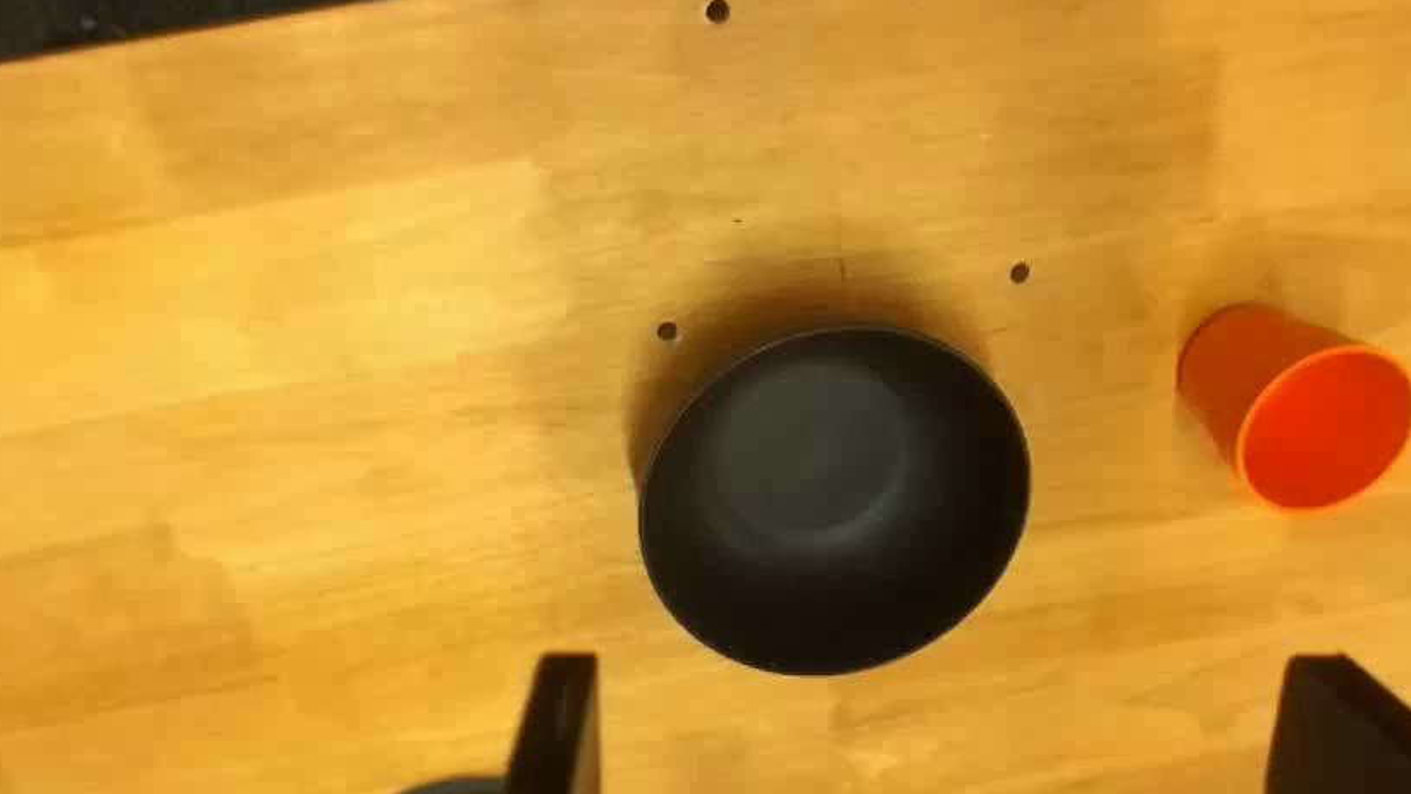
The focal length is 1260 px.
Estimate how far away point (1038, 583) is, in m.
0.648
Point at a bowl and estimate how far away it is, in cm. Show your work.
Pixel: (837, 503)
Opposite edges: (639, 501), (1028, 501)
Size in pixels = 1028 − 639 = 389 px
True size ≈ 17.4 cm
Depth = focal length × true size ÷ size in pixels = 1260 × 17.4 ÷ 389 = 56.4 cm
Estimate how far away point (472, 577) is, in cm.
61.5
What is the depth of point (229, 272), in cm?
53.3
